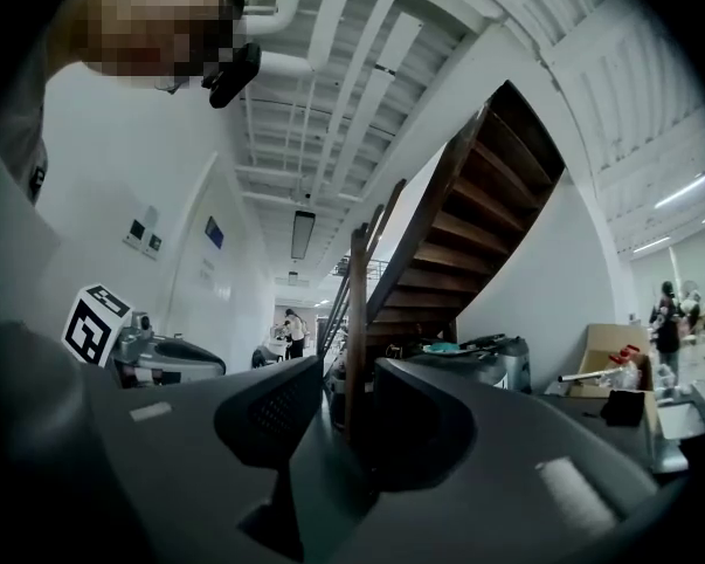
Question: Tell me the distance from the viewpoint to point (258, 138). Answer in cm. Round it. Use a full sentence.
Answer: Point (258, 138) sits 103 cm from the camera.

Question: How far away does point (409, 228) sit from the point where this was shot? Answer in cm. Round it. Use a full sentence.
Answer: The depth of point (409, 228) is 125 cm.

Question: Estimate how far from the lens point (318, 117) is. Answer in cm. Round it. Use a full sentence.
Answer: Looking through the camera, point (318, 117) is about 91 cm away.

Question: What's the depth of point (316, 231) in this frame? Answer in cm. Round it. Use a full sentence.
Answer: The camera sees point (316, 231) at a depth of 252 cm.

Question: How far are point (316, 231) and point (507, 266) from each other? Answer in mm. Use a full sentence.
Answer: distance from point (316, 231) to point (507, 266) is roughly 2477 mm

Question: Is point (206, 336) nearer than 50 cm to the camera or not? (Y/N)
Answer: N

